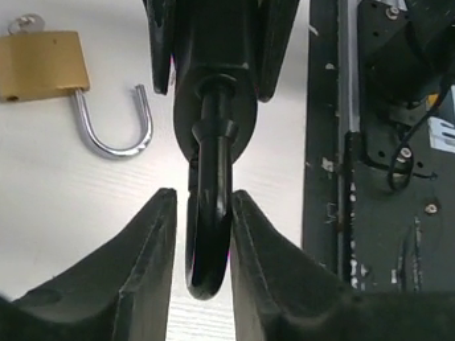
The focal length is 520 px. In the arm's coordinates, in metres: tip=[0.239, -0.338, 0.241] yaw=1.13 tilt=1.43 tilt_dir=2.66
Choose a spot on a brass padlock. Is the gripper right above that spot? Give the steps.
Brass padlock: pixel (40, 64)
Spot straight below the gripper: (198, 197)
Gap right in the picture: about -0.072 m
Gap up in the picture: about 0.185 m
Picture right, in the arm's axes = (cos(yaw), sin(yaw)) = (cos(1.13), sin(1.13)) = (0.427, 0.904)
Picture up, in the arm's axes = (-sin(yaw), cos(yaw)) = (-0.904, 0.427)
Move = gap right * picture right + gap up * picture up = -0.072 * (0.427, 0.904) + 0.185 * (-0.904, 0.427) = (-0.198, 0.014) m
New position = tip + move = (0.239, -0.338) + (-0.198, 0.014) = (0.041, -0.324) m
Distance to move = sqrt((-0.198)^2 + 0.014^2) = 0.198 m
Lined up (within 0.02 m)? 0.198 >= 0.02, so no
